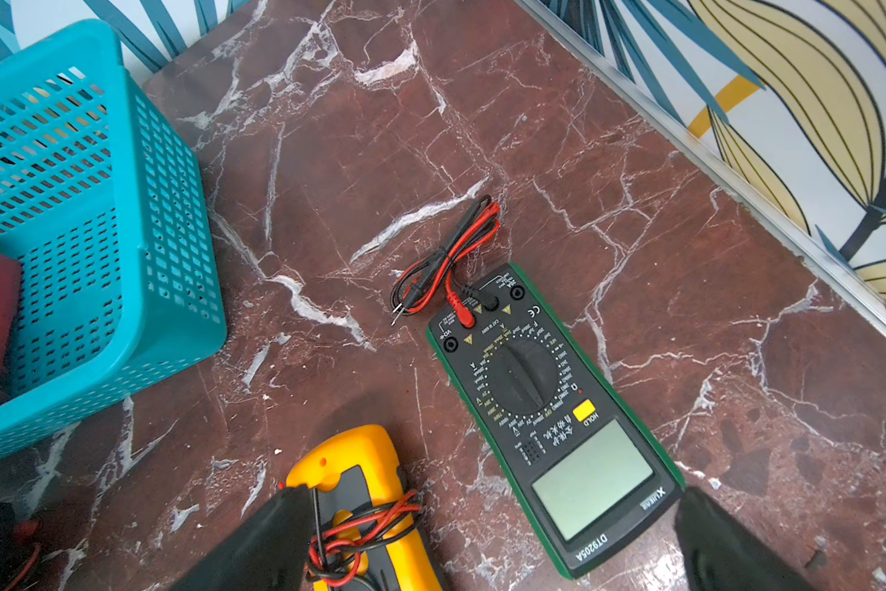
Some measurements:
The width of the green multimeter near 595,478 is 8.1 cm.
The basket has a depth from the camera of 35.1 cm.
